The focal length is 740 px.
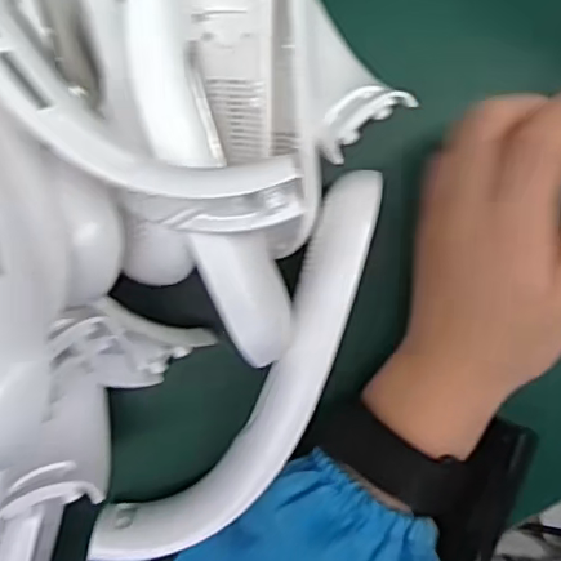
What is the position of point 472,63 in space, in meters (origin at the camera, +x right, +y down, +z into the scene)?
(0.108, -0.121, 0.408)

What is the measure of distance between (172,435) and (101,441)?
0.057 m

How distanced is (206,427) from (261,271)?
0.356 feet

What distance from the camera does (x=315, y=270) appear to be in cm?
32.0

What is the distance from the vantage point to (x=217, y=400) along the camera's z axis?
37.1 cm

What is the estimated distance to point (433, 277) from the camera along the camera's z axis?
0.317 m

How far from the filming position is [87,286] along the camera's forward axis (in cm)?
26.2

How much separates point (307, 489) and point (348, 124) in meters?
0.154

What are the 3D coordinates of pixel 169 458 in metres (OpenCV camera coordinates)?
(-0.054, 0.087, 0.362)

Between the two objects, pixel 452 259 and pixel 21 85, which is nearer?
pixel 21 85

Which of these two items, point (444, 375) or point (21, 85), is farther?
point (444, 375)

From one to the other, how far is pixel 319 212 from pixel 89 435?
0.135 m

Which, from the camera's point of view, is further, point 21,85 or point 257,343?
point 257,343

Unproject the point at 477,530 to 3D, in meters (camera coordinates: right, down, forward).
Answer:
(0.088, 0.112, 0.325)

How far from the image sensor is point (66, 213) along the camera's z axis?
0.259 meters

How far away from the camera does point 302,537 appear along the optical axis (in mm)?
299

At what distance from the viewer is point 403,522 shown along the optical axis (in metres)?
0.302

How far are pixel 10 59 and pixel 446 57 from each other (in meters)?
0.247

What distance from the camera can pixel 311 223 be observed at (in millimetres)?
320

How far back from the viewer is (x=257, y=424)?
32.0cm

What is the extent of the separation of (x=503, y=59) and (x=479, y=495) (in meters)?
0.236
